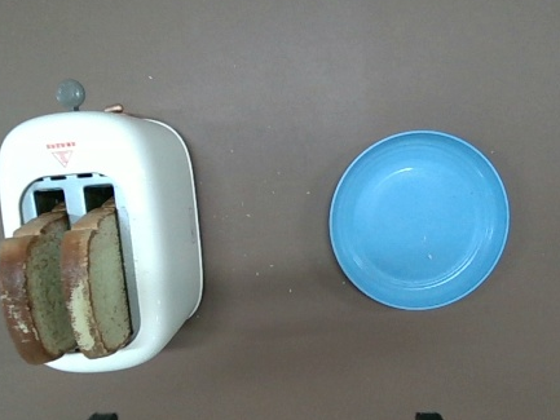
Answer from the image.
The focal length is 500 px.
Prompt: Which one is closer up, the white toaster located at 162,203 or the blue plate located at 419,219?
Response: white toaster

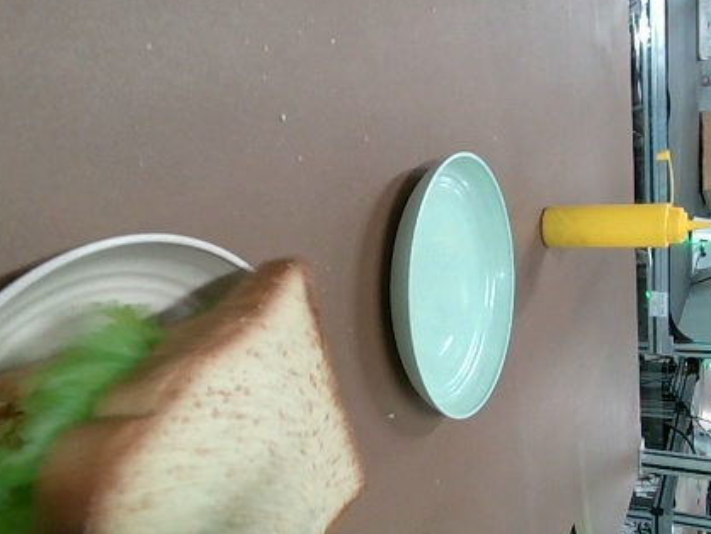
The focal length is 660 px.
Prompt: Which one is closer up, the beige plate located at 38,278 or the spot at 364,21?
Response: beige plate located at 38,278

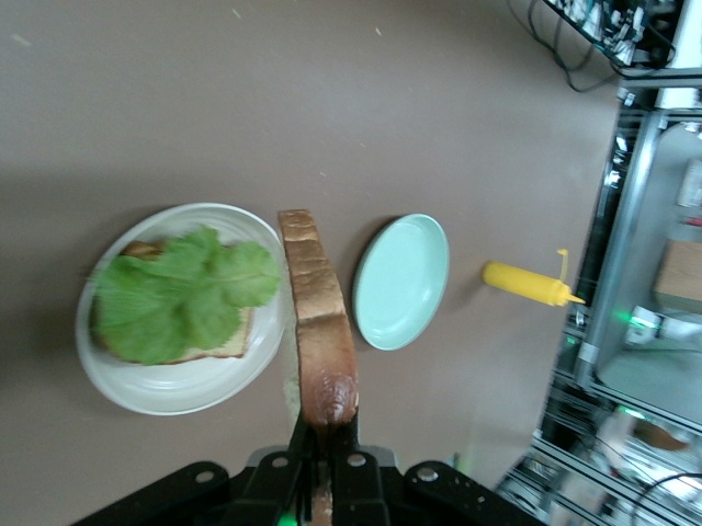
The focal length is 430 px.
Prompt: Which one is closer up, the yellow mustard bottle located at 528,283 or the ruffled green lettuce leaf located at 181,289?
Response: ruffled green lettuce leaf

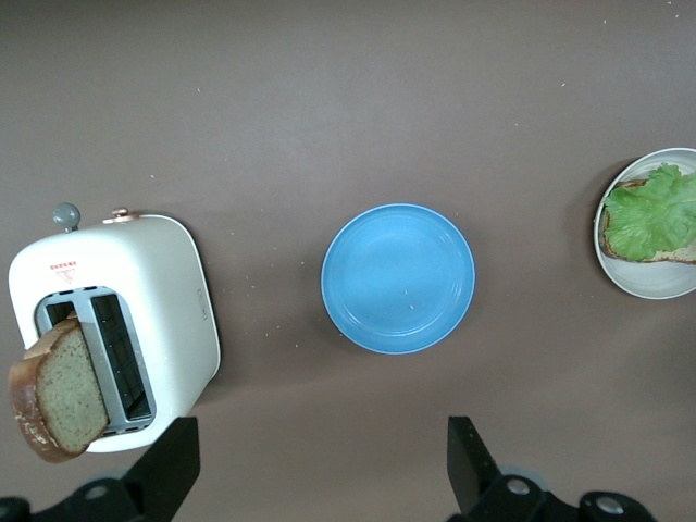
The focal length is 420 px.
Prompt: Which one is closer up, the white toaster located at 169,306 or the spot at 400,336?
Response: white toaster located at 169,306

